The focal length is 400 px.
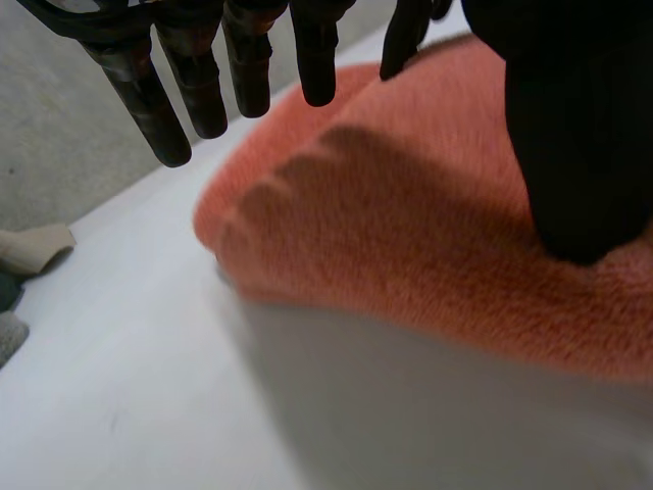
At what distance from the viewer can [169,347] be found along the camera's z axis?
20.6 cm

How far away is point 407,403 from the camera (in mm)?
143

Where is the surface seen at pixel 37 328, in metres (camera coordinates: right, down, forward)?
(-0.221, 0.061, 0.303)

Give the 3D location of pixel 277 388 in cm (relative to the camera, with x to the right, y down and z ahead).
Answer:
(-2.0, 5.7, 16.2)

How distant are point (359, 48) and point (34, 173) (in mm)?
533

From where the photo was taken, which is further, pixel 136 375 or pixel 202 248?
pixel 202 248

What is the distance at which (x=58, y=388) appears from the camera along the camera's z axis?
0.22m

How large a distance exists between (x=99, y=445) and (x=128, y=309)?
0.10 m

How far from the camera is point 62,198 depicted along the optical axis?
58.5 cm

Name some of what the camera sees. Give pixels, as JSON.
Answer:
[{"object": "towel", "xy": [408, 235]}]

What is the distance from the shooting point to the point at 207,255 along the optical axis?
0.888 ft

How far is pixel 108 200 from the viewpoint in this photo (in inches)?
23.95

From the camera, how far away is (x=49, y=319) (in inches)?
12.11

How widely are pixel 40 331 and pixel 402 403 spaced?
0.29 meters

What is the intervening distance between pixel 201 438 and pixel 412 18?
0.20m

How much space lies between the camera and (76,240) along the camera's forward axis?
47.7cm

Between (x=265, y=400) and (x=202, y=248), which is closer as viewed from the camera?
(x=265, y=400)

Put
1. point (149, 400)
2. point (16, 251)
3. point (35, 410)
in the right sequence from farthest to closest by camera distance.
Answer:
1. point (16, 251)
2. point (35, 410)
3. point (149, 400)
